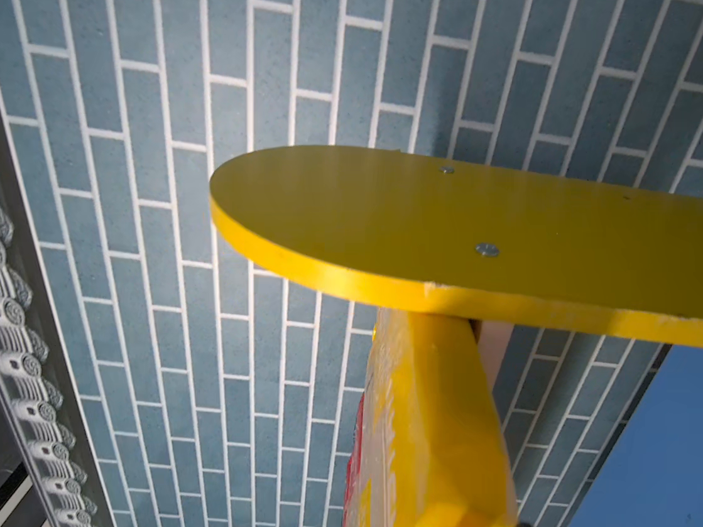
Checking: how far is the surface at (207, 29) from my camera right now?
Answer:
approximately 0.416 metres
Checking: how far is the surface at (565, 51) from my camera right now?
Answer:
approximately 0.403 metres
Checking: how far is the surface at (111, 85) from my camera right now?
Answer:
approximately 0.438 metres
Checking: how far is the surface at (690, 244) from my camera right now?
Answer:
approximately 0.228 metres
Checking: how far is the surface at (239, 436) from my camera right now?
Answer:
approximately 0.612 metres
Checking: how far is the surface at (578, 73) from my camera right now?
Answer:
approximately 0.410 metres
